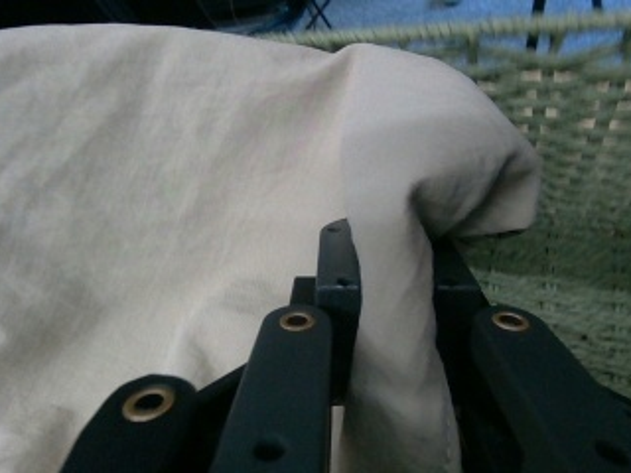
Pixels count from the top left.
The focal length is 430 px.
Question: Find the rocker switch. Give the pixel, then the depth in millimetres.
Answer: I can't see the rocker switch here.

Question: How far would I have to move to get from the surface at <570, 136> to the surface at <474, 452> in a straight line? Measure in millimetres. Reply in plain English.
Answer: Close to 147 millimetres.

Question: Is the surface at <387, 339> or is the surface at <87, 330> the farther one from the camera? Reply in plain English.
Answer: The surface at <87, 330>.

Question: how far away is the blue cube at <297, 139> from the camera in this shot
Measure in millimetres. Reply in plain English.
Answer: I don't see the blue cube anywhere in the frame.

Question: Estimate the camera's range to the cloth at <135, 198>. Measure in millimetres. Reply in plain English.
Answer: It's 141 millimetres away.

